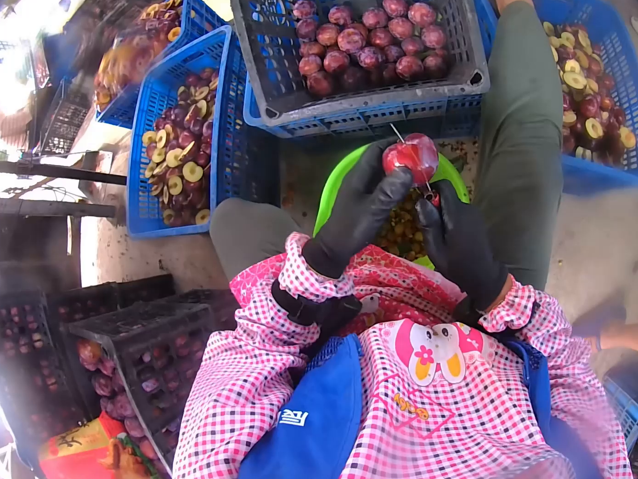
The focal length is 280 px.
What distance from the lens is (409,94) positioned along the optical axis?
13.61 inches

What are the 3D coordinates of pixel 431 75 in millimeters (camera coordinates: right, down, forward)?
(200, -315, 437)

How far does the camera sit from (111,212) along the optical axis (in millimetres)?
1092

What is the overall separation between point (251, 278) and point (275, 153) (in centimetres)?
47.1

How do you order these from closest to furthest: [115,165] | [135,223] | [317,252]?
1. [317,252]
2. [135,223]
3. [115,165]

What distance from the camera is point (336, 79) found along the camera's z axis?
1.667 feet

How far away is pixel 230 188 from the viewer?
2.227 feet

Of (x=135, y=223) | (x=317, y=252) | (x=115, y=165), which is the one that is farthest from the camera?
(x=115, y=165)

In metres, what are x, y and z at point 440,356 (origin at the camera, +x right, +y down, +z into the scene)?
(0.127, 0.125, 0.261)

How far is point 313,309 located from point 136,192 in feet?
2.258

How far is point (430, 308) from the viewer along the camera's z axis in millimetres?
345

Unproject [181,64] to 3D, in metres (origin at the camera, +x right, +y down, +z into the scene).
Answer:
(-0.468, -0.563, 0.711)

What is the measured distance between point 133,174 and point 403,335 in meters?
0.825

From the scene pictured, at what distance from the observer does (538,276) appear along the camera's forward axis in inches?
12.48

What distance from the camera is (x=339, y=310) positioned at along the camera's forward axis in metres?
0.345

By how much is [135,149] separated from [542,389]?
1.014m

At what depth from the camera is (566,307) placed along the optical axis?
0.561 meters

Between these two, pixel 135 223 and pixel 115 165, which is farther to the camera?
pixel 115 165

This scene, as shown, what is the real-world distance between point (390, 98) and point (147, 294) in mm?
979

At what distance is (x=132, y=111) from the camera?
0.817m

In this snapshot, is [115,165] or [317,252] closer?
[317,252]

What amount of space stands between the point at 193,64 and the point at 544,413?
1.090 meters
